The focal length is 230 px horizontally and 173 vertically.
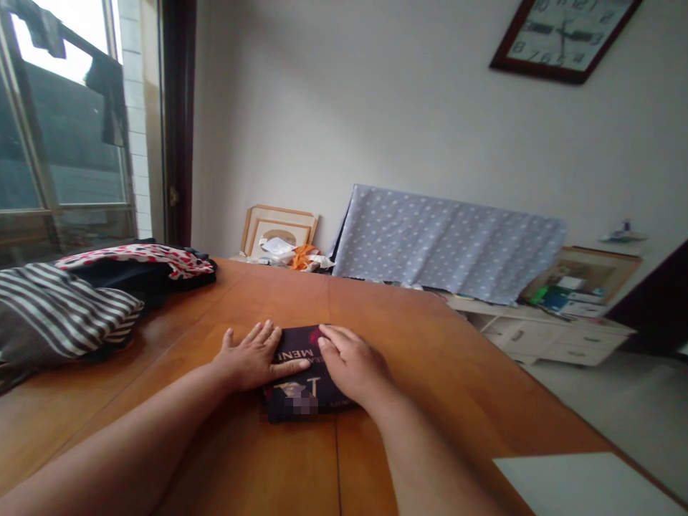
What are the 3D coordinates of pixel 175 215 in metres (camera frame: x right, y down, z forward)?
(-0.984, -0.331, 1.208)

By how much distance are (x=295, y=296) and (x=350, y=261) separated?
0.83 meters

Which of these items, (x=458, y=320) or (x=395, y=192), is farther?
(x=395, y=192)

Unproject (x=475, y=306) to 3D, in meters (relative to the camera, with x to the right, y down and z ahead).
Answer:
(0.854, 0.435, 1.657)

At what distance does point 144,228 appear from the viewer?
1.28 m

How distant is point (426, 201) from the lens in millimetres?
1414

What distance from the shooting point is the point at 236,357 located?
1.026ft

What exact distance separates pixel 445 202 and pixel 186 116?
1481 millimetres

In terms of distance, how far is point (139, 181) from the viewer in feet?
3.79

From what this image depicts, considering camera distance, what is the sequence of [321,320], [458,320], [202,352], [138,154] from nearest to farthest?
[202,352] < [321,320] < [458,320] < [138,154]

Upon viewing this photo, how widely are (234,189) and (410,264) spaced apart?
1.33m

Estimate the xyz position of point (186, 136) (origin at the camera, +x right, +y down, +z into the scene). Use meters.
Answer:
(-0.813, -0.830, 1.102)

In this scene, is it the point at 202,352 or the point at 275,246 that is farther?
the point at 275,246

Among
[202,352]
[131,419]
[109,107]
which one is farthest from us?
[109,107]

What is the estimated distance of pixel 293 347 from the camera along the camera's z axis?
400mm

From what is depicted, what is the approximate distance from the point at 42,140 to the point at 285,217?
7.020ft

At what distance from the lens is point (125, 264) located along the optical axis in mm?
451

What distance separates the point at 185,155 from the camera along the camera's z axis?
1.11 meters

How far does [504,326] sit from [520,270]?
538 millimetres

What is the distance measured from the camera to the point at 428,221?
1471 millimetres

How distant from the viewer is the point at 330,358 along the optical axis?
0.32 metres

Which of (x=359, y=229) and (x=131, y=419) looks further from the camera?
(x=359, y=229)

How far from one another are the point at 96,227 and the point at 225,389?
193.1 centimetres
